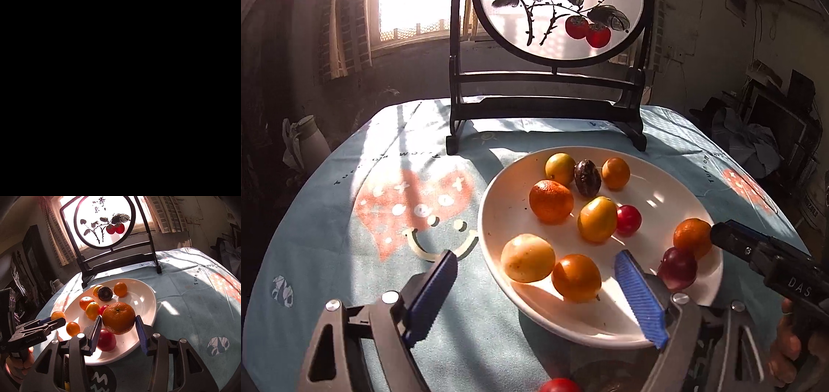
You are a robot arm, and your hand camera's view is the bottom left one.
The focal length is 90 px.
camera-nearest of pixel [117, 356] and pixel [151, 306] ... Pixel [117, 356]
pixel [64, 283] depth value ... 137 centimetres
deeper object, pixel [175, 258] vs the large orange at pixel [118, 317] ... Pixel [175, 258]
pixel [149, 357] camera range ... 12 centimetres
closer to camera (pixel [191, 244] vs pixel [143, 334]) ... Pixel [143, 334]
